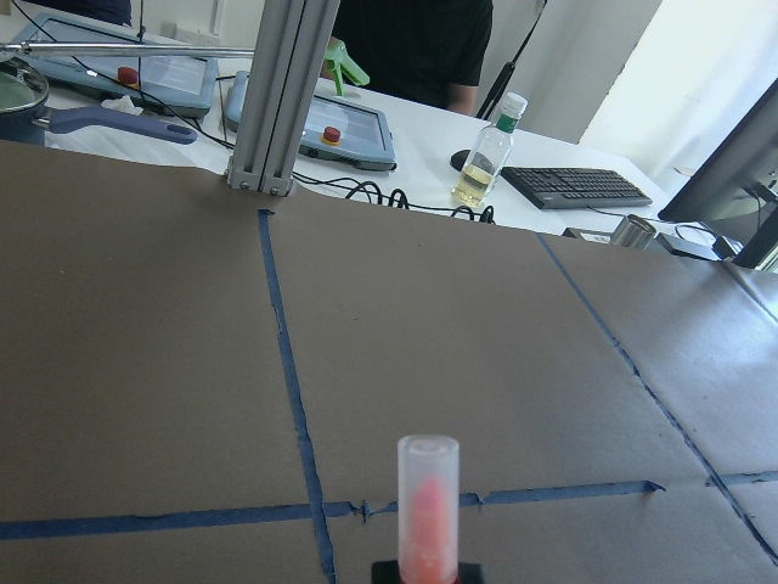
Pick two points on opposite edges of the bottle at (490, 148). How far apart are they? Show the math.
True span ≈ 6.0 cm
Opposite edges: (475, 141), (505, 156)
Span in pixels = sqrt((505 - 475)^2 + (156 - 141)^2) = 34 px
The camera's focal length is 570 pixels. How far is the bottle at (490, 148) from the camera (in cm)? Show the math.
Distance from the camera = focal length * true span / span in pixels = 570 * 6.0 / 34 = 100.6 cm
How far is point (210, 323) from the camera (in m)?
0.46
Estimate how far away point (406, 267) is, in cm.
62.8
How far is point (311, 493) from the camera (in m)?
0.38
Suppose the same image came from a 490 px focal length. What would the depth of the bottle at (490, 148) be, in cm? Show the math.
Distance from the camera = focal length * true span / span in pixels = 490 * 6.0 / 34 = 86.5 cm
